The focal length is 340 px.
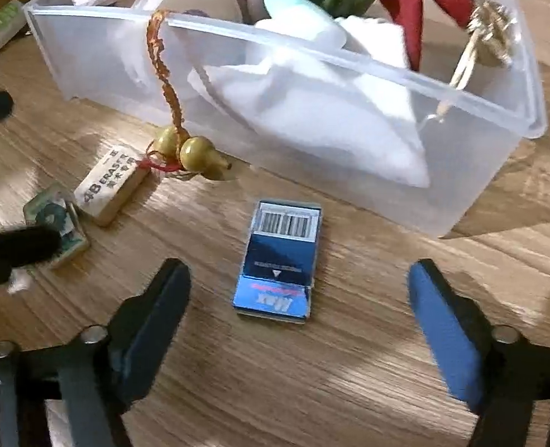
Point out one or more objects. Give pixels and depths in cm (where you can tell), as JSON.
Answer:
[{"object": "clear bin", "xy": [482, 163]}, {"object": "desk", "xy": [304, 392], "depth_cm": 11.1}, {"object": "blue staple box", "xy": [280, 266], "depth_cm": 12.8}]

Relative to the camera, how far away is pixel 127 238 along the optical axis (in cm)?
14.5

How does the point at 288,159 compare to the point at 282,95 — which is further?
the point at 288,159

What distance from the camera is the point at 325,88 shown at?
98 mm

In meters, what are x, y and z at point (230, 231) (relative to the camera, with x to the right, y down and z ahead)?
(-0.019, 0.004, 0.145)

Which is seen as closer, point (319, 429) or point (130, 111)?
point (319, 429)

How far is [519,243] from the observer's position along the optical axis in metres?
0.130

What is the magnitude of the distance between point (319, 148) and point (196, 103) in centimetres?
5.8

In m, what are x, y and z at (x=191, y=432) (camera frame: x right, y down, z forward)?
(-0.030, 0.075, 0.104)

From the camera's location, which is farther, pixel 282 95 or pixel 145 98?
pixel 145 98

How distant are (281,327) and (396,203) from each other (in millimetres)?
66

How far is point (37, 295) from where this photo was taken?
0.431 feet

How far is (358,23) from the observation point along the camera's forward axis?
0.127 meters

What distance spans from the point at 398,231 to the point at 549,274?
79 mm

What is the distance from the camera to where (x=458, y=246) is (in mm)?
133

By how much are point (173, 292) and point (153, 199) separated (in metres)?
0.069

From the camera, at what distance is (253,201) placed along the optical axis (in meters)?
0.152

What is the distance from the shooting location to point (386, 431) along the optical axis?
0.330 ft
